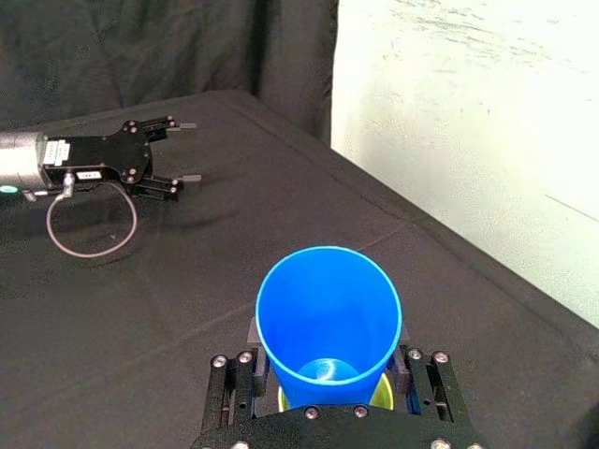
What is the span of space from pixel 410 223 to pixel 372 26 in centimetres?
56.0

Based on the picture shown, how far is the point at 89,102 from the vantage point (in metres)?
0.72

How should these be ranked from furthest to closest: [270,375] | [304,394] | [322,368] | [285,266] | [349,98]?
[349,98] > [270,375] > [322,368] > [285,266] > [304,394]

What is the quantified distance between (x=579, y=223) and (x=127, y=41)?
843 mm

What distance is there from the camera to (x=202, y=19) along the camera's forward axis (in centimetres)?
72.5

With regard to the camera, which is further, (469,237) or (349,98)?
(349,98)

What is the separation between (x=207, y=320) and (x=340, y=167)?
323 millimetres

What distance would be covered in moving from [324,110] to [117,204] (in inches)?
21.07

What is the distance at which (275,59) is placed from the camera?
0.84m

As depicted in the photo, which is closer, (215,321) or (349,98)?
(215,321)

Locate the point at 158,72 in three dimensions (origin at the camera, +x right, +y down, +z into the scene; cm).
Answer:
(-29.5, -32.3, 74.7)

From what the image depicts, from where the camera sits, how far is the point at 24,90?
657mm

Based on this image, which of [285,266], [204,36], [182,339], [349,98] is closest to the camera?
[285,266]

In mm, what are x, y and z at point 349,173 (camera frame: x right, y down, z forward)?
(71, -87, 561)

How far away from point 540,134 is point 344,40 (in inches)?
20.72

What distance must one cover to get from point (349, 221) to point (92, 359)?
0.31 metres

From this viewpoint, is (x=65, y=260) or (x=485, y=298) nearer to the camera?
(x=485, y=298)

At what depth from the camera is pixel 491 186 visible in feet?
2.24

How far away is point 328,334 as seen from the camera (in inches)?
7.94

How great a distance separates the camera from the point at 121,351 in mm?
327

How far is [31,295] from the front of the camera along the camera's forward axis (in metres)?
0.37

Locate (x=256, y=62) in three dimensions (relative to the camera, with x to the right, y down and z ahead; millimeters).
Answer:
(-105, -382, 833)

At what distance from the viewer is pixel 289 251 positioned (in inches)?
16.89
